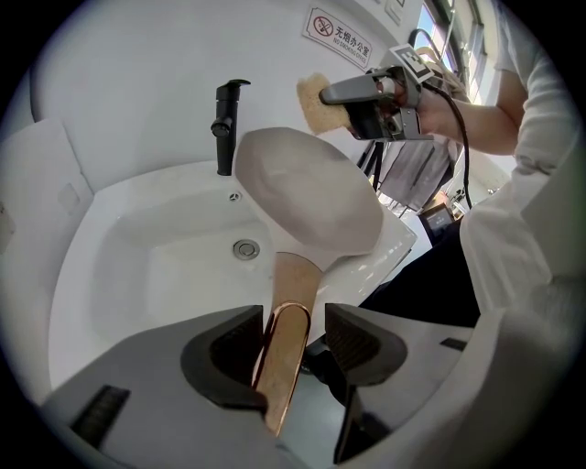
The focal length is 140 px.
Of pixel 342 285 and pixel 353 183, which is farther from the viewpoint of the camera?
pixel 353 183

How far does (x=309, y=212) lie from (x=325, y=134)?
12.39 inches

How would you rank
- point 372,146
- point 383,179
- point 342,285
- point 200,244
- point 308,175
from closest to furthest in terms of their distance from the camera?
point 342,285
point 200,244
point 308,175
point 372,146
point 383,179

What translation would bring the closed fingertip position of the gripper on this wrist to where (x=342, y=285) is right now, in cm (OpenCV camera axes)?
(5.3, 1.1, 5.0)

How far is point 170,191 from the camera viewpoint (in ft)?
0.717

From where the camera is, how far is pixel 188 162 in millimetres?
280

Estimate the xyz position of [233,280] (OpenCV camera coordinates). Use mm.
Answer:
(-123, 94, 257)

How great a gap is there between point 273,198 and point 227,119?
17.0 centimetres

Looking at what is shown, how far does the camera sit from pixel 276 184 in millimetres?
302

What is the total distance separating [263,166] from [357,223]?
0.780ft

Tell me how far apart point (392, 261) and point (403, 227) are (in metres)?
0.150

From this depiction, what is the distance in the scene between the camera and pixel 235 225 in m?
0.329

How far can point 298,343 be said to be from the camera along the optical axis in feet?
0.286

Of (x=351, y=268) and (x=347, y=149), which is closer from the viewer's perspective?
(x=351, y=268)

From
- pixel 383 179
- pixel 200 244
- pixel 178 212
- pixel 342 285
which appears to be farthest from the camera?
pixel 383 179

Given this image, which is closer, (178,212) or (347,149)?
(178,212)

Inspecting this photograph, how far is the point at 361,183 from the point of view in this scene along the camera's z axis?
313 mm

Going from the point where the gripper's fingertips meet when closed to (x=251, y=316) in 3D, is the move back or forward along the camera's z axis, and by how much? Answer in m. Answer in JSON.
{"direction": "back", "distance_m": 0.040}

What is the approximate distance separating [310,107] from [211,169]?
0.840ft

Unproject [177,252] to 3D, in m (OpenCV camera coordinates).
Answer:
(-0.259, 0.041, 0.251)

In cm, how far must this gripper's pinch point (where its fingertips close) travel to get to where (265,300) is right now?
16.7

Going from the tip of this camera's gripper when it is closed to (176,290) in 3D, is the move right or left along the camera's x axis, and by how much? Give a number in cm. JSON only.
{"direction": "left", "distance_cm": 23.9}

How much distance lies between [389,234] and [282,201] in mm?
240

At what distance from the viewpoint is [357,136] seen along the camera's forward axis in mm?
210

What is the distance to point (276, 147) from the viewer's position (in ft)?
0.922

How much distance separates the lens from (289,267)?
12.7cm

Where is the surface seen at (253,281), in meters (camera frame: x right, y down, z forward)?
(-0.083, 0.097, 0.266)
